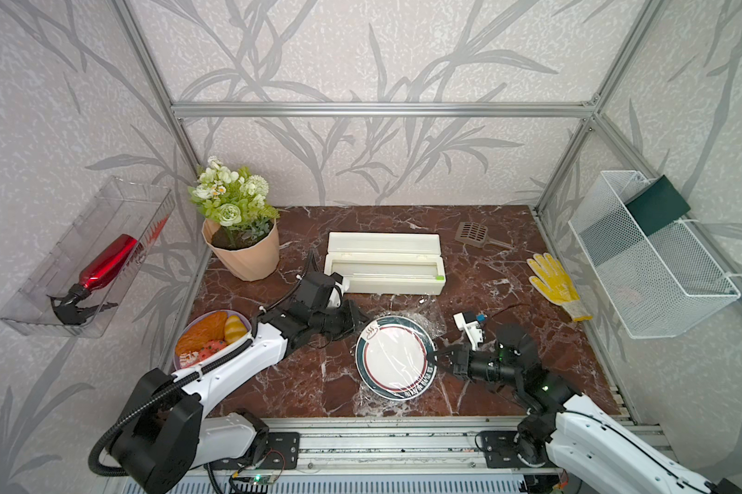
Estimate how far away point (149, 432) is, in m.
0.43
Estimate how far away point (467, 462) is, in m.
0.74
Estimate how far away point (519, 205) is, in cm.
126.1
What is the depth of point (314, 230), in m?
1.18
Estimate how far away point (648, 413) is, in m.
0.82
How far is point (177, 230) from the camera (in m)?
1.04
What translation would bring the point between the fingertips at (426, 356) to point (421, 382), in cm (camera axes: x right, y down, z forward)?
-1.6, 4.5, -3.1
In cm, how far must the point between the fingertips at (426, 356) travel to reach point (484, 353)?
12.7
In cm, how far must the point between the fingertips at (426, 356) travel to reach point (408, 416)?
16.5
